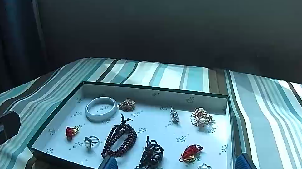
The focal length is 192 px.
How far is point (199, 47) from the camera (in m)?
0.785
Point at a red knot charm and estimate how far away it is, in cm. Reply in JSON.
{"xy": [191, 152], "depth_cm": 28.8}
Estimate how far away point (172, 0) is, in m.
0.672
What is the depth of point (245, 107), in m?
0.430
